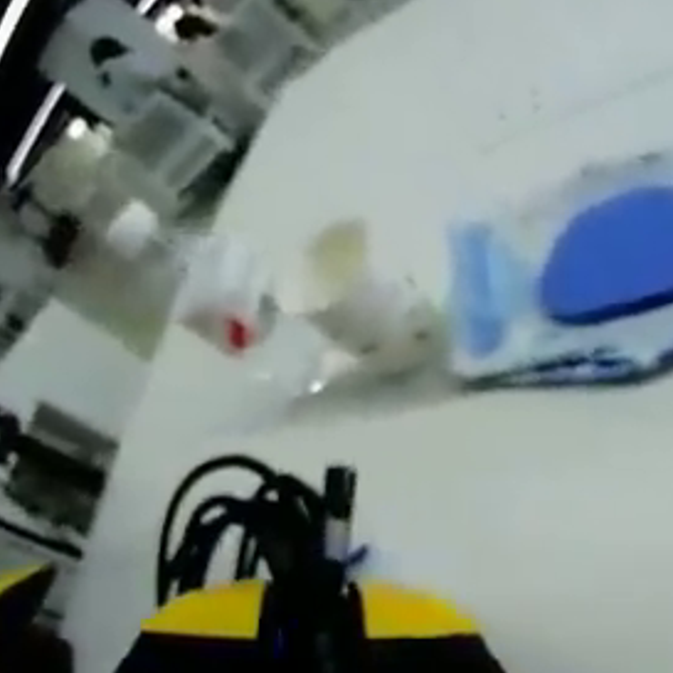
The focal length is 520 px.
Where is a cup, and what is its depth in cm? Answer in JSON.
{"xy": [380, 319], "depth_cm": 27.5}
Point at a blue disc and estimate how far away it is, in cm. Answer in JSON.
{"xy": [642, 250], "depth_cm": 21.5}
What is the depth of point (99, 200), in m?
4.902
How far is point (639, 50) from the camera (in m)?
0.294
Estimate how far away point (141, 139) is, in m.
2.738
